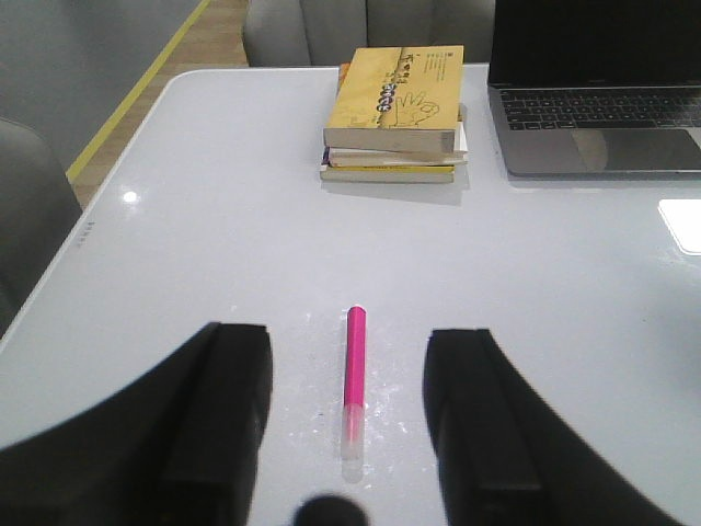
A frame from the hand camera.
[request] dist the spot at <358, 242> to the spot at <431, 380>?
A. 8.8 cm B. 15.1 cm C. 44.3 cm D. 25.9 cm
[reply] C
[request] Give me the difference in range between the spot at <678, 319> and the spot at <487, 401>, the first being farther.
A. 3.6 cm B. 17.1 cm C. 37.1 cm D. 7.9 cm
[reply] C
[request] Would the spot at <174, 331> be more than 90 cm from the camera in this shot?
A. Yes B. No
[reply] B
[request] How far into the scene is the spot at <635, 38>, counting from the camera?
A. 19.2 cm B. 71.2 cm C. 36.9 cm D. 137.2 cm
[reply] B
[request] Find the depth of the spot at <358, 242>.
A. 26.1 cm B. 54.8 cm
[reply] B
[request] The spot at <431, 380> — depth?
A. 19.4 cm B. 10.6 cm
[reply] B
